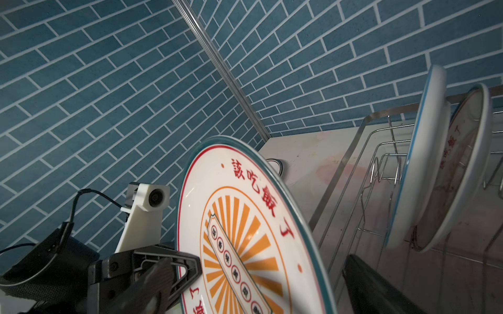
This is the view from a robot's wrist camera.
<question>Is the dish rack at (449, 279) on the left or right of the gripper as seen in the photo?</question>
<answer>Right</answer>
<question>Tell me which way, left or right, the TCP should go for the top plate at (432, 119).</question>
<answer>Right</answer>
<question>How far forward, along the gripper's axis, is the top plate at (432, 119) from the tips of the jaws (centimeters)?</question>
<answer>Approx. 8.1 cm</answer>
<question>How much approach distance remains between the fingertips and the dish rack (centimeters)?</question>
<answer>Approx. 6.7 cm</answer>
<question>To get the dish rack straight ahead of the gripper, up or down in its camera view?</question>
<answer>Down</answer>
